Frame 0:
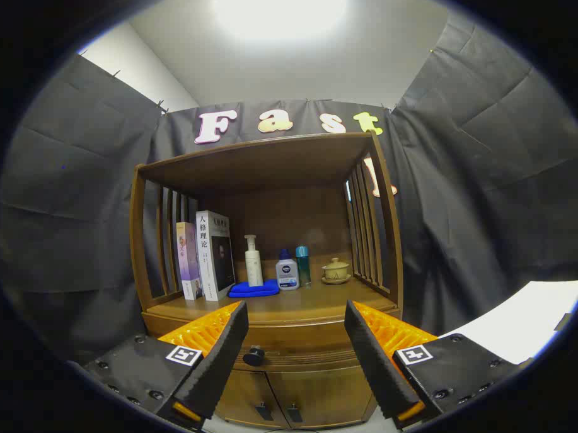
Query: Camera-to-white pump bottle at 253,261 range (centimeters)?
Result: 57.7 centimetres
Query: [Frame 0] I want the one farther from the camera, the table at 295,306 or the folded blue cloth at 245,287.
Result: The folded blue cloth
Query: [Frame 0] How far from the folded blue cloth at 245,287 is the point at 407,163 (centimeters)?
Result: 133.8 centimetres
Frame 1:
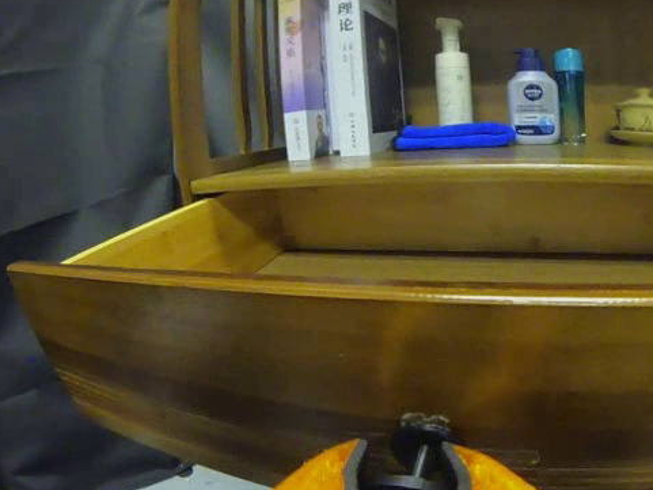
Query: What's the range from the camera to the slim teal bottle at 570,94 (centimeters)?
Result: 45.2 centimetres
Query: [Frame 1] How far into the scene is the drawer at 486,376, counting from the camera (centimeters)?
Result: 12.6 centimetres
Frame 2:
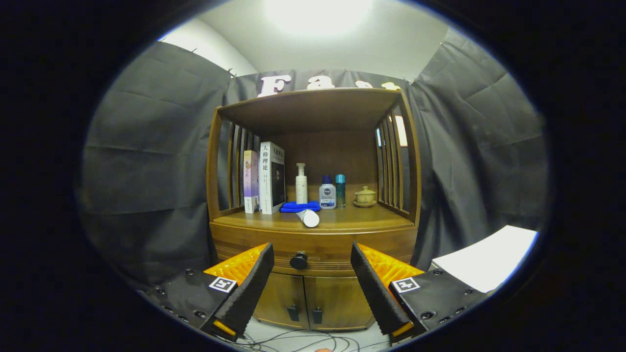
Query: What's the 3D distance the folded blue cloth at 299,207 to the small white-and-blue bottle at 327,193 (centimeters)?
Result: 11.4 centimetres
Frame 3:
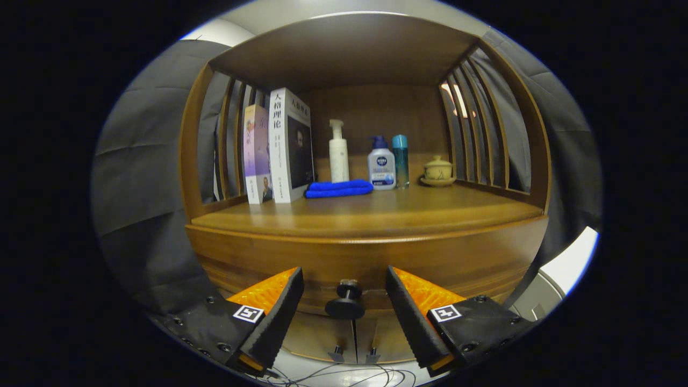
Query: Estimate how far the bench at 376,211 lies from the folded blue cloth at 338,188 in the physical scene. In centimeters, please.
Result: 14.7 centimetres
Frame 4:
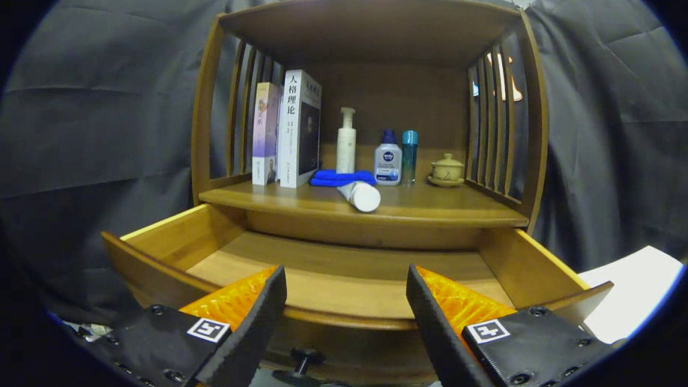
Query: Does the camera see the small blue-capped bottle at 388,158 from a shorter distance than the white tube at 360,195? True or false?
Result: False
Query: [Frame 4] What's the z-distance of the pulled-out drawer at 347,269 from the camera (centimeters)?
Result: 37.7 centimetres
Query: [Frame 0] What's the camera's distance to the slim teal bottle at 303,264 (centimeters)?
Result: 57.4 centimetres
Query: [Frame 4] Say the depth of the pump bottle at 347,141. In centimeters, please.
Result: 54.7 centimetres
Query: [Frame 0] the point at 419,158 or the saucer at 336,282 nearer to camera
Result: The saucer at 336,282
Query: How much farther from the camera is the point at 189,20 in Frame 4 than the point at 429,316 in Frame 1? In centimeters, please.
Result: 53.2 centimetres
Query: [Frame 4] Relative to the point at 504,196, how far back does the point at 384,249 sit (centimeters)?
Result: 8.2 centimetres
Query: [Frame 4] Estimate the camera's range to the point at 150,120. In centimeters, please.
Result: 66.6 centimetres
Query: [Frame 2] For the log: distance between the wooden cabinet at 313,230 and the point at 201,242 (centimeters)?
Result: 83.3 centimetres
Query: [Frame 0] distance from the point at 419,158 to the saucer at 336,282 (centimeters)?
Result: 111.5 centimetres
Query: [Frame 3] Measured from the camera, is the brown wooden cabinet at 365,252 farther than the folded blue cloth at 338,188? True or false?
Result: False
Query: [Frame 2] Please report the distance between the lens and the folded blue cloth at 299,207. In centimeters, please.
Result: 53.6 centimetres
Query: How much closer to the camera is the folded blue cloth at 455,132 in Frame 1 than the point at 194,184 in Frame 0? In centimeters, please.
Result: 9.0 centimetres
